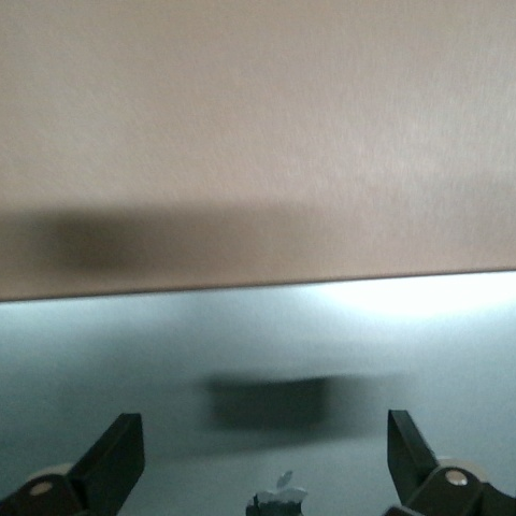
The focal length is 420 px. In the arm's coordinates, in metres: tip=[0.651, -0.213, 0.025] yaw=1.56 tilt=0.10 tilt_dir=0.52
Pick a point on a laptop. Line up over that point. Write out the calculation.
Laptop: at (255, 384)
Where the gripper would land: (268, 390)
Gap right in the picture ≈ -0.005 m
Gap up in the picture ≈ 0.003 m
Picture right, in the arm's axes = (cos(yaw), sin(yaw)) = (cos(1.56), sin(1.56)) = (0.011, 1.000)
Picture up, in the arm's axes = (-sin(yaw), cos(yaw)) = (-1.000, 0.011)
Move = gap right * picture right + gap up * picture up = -0.005 * (0.011, 1.000) + 0.003 * (-1.000, 0.011) = (-0.003, -0.005) m
Target = tip + move = (0.651, -0.213) + (-0.003, -0.005) = (0.648, -0.218) m
Length of the move = sqrt((-0.003)^2 + (-0.005)^2) = 0.006 m
Lined up before the move (within 0.02 m)? 0.006 < 0.02, so yes
